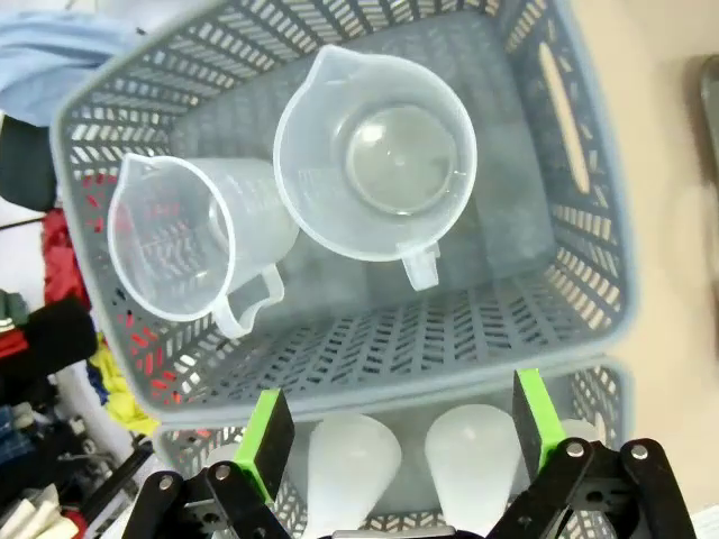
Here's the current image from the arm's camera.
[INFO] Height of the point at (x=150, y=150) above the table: 5 cm.
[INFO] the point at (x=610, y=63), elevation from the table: 0 cm.
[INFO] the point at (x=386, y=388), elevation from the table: 14 cm.
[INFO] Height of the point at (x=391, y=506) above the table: 2 cm.
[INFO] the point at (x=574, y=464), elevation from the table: 24 cm.
